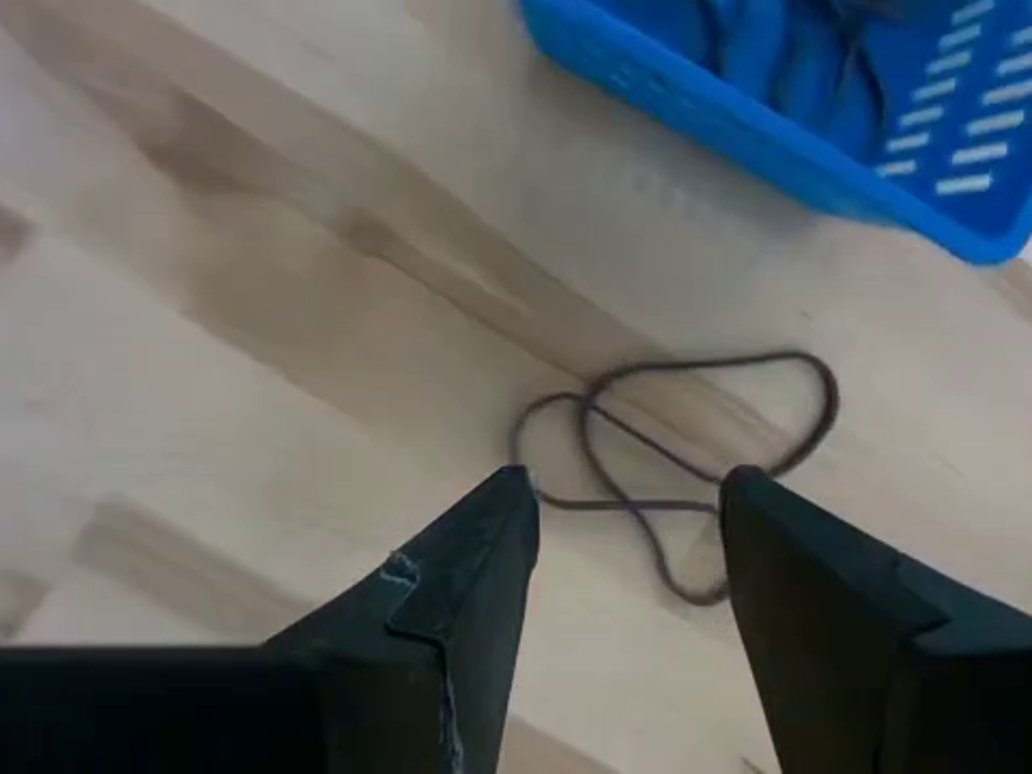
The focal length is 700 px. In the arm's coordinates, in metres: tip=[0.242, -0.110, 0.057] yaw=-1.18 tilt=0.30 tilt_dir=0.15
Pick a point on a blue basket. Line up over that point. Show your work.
Blue basket: pixel (998, 67)
Spot straight below the gripper: (593, 433)
Offset right in the picture: about 0.084 m
Offset up in the picture: about 0.083 m
Picture right, in the arm's axes = (cos(yaw), sin(yaw)) = (cos(-1.18), sin(-1.18)) = (0.381, -0.925)
Picture up, in the arm's axes = (-sin(yaw), cos(yaw)) = (0.925, 0.381)
Move = offset right * picture right + offset up * picture up = 0.084 * (0.381, -0.925) + 0.083 * (0.925, 0.381) = (0.109, -0.046) m
New position = tip + move = (0.242, -0.110) + (0.109, -0.046) = (0.351, -0.156) m
Length of the move = sqrt(0.109^2 + (-0.046)^2) = 0.118 m
Lined up before moving (within 0.02 m)? 0.118 >= 0.02, so no
